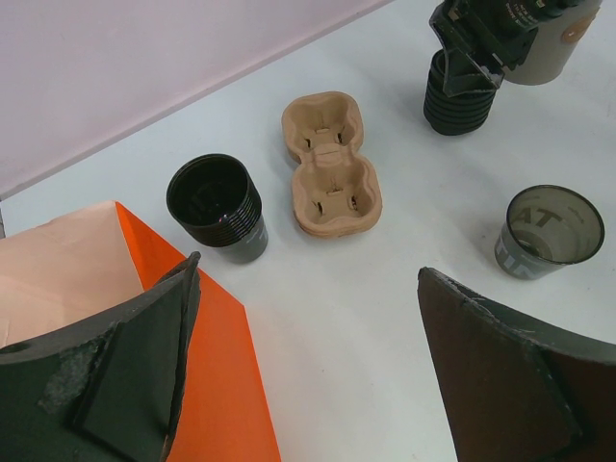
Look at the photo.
find the forward offset of the smooth black cup at (213, 196) from the fingertips along the approach axis
Answer:
22.9 centimeters or so.
You're trying to reach the smooth black cup at (213, 196). Move left or right?
Answer:
Left!
